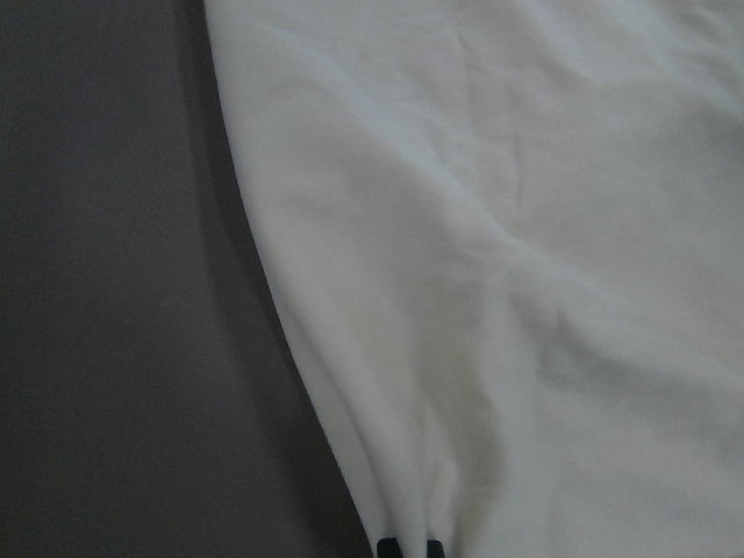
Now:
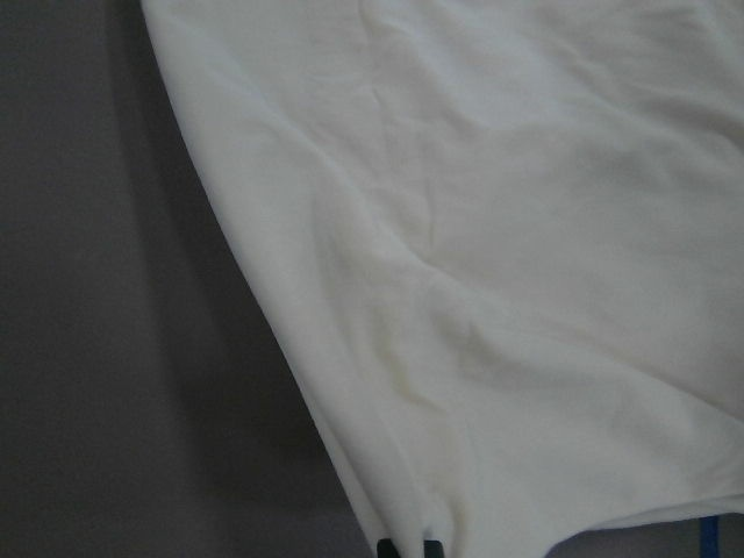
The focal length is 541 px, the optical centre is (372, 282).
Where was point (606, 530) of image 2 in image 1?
out of view
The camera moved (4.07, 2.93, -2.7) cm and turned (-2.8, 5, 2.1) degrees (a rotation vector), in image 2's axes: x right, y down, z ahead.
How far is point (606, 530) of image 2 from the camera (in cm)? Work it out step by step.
Same point in image 1: out of view, so can't triangulate
Depth by eye ≈ 21.8 cm
